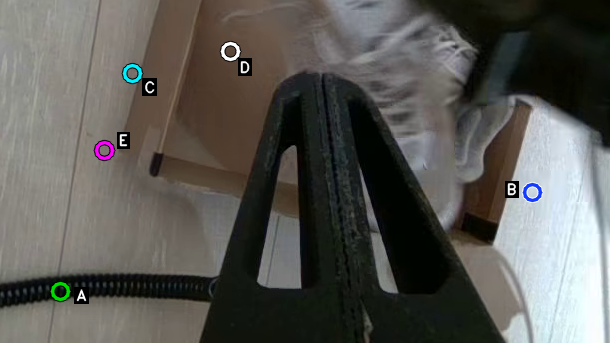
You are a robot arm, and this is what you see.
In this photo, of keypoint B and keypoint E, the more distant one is keypoint B.
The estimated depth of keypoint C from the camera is 22.4in.
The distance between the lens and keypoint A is 22.2in.
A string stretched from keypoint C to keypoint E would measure 2.9in.
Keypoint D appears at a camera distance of 23.5in.
